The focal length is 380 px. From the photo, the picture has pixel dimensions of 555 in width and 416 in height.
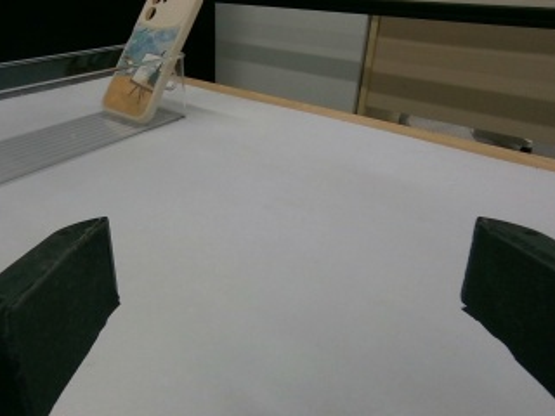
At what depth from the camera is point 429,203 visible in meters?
0.307

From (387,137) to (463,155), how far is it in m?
0.078

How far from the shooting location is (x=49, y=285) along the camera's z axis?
6.2 centimetres

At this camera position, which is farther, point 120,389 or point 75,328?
point 120,389

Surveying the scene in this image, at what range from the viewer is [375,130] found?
439mm

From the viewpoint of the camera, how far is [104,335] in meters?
0.182

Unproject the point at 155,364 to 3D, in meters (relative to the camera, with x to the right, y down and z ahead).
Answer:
(-0.057, 0.073, 0.171)

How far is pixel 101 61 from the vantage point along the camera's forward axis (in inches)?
16.56

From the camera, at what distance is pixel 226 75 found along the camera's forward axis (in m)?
1.797

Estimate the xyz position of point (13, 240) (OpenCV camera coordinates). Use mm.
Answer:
(-177, 22, 241)

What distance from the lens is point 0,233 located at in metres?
0.246

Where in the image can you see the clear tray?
(18, 130)

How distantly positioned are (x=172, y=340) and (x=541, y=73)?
142.1 centimetres

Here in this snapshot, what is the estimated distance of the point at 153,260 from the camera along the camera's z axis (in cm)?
23.1

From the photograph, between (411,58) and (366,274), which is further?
(411,58)

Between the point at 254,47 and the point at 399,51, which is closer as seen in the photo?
the point at 399,51

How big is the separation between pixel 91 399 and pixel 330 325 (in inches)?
4.57

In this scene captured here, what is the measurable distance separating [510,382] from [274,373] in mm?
106
